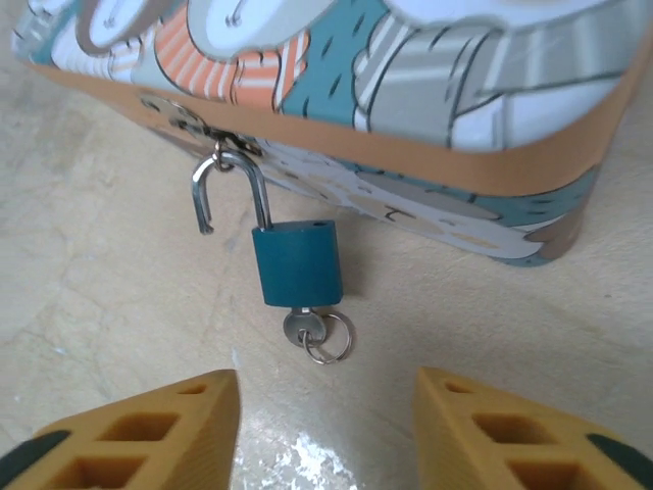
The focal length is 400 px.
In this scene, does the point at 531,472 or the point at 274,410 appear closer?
the point at 531,472

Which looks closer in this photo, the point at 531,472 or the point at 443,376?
the point at 531,472

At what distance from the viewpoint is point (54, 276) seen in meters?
0.213

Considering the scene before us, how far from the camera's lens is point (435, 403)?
3.08 inches

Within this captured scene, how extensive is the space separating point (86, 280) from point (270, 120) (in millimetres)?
173

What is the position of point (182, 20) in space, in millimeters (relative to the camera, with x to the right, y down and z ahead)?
(-31, -48, 84)

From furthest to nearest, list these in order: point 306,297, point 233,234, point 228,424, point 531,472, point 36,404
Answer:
point 36,404
point 233,234
point 306,297
point 228,424
point 531,472

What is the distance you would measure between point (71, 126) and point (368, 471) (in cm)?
26.5

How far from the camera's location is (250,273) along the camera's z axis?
0.489 feet

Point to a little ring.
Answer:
(332, 339)

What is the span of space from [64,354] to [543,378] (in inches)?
8.00

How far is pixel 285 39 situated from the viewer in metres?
0.068

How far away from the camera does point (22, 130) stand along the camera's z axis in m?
0.287

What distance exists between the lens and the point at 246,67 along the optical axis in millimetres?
71

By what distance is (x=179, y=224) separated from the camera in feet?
0.578

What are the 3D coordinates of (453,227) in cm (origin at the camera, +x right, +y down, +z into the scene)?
(3.0, -0.4, 9.6)

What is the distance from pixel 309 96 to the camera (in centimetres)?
6.2

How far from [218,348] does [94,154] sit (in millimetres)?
155
